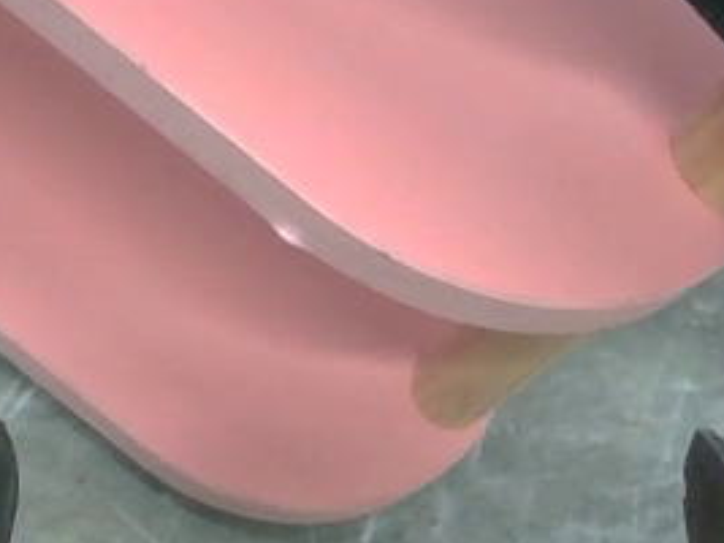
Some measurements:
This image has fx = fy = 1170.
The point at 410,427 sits 0.420m from the camera.
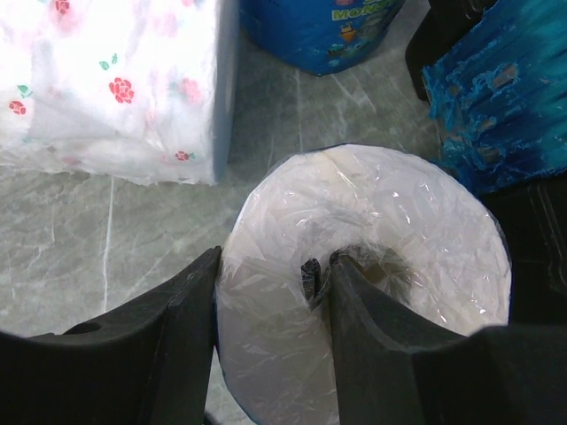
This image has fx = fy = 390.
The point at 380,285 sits 0.135m from the camera.
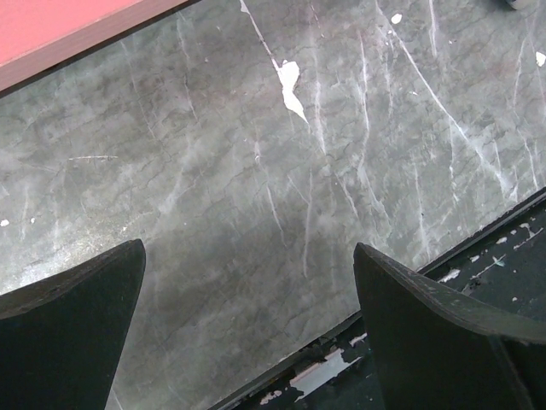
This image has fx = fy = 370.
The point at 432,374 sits 0.081m from the camera.
